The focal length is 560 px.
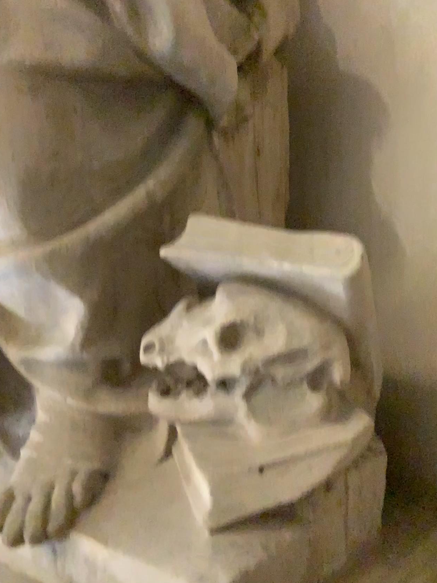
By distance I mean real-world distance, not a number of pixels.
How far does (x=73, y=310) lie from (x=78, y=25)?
1.77ft

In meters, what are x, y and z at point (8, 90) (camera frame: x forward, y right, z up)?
(0.99, -0.37, 0.35)

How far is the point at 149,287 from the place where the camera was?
131 cm

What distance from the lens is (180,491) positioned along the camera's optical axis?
1.07m

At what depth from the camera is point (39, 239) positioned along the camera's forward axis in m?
1.09

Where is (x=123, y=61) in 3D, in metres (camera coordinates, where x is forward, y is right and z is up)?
(1.09, -0.19, 0.45)

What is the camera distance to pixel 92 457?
3.84 ft

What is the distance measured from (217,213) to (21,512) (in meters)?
0.80

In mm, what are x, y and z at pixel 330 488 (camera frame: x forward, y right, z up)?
(1112, 222, -392)

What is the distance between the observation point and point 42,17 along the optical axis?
99 centimetres

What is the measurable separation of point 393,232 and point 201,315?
78 cm

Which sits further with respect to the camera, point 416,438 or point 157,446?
point 416,438

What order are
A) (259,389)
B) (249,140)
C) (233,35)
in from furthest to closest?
(249,140) > (233,35) > (259,389)

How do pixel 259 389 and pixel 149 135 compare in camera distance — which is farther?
pixel 149 135

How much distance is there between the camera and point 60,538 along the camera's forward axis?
1057 mm

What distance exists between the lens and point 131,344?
1257 mm

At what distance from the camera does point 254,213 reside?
4.98 feet

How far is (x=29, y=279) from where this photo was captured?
109cm

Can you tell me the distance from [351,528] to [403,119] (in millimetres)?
1073

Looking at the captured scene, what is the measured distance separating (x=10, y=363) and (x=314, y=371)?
77cm

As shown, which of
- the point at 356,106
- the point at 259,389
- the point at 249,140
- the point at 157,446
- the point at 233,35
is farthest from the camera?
the point at 356,106

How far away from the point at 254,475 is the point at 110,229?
54cm
